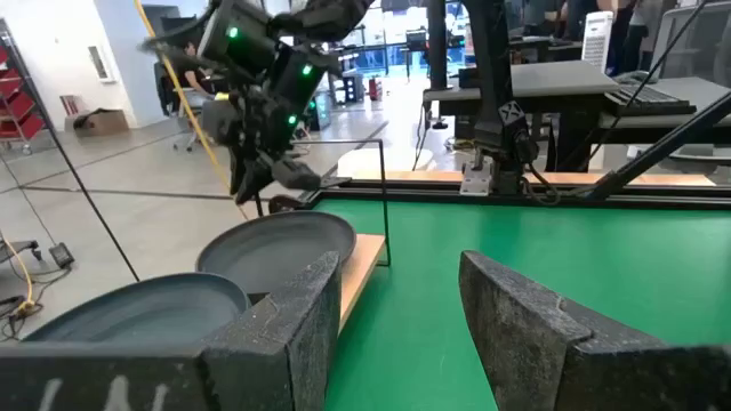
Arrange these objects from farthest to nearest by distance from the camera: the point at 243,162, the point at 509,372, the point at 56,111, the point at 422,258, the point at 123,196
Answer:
the point at 56,111
the point at 123,196
the point at 422,258
the point at 243,162
the point at 509,372

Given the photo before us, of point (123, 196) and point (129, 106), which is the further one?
point (129, 106)

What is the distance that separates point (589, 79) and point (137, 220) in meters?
3.076

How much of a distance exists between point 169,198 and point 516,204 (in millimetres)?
3270

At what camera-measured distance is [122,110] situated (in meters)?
5.525

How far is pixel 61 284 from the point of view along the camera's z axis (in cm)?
213.3

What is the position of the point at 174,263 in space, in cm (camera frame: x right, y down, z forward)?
(-117.4, 32.7, 222.2)

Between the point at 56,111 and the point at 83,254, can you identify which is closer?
the point at 83,254

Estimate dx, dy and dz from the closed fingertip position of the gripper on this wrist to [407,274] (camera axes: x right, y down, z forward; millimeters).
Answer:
(43, 71, 398)

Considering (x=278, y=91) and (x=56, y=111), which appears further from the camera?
(x=56, y=111)

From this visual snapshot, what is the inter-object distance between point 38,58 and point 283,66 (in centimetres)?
687.2

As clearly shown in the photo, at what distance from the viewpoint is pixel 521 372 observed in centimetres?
7.2

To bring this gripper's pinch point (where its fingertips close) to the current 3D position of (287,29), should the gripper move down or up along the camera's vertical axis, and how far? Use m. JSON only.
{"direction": "up", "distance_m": 0.214}

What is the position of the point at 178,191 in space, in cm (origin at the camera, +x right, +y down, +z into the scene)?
(-170.6, -16.1, 330.9)

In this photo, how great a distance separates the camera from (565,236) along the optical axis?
0.549 m

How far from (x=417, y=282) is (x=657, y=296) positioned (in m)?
0.275

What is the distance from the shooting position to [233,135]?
41.3 centimetres

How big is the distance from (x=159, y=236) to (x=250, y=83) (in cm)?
254.4

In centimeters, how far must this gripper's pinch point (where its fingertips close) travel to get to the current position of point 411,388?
28.0

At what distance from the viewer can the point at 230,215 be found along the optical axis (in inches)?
109.00

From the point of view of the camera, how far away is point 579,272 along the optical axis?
1.553 ft

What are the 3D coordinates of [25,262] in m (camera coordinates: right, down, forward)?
(-2.267, 0.350, 2.419)

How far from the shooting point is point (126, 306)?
0.350 m

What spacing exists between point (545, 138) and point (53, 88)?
685.7 cm

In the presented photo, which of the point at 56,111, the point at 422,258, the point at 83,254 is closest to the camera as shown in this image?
the point at 422,258

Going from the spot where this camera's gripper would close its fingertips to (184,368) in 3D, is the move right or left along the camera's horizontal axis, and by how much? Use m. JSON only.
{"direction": "left", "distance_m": 0.027}

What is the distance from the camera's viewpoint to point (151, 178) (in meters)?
3.739
